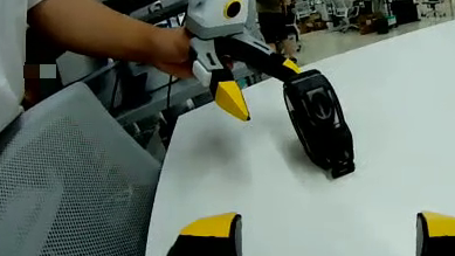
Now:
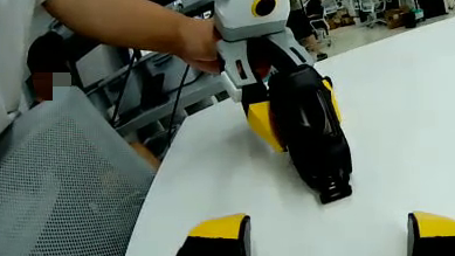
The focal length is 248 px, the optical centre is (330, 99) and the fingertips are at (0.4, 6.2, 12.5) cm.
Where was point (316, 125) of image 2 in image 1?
[330, 118]
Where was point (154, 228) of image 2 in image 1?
[167, 221]
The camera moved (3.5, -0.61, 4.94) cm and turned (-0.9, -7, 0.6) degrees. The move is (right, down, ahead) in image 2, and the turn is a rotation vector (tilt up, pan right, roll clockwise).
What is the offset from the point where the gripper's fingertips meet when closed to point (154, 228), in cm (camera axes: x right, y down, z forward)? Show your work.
Same point in image 1: (167, 221)
Lens distortion: too large to triangulate
Depth ~ 17.4 cm
Right of the camera ~ -17.3 cm
Down from the camera ~ 12.8 cm
From the fingertips = (right, down, depth) - fingertips = (-17.3, 12.8, 17.4) - (0.4, 6.2, 12.5) = (-17.7, 6.6, 4.9) cm
Between the fingers? no
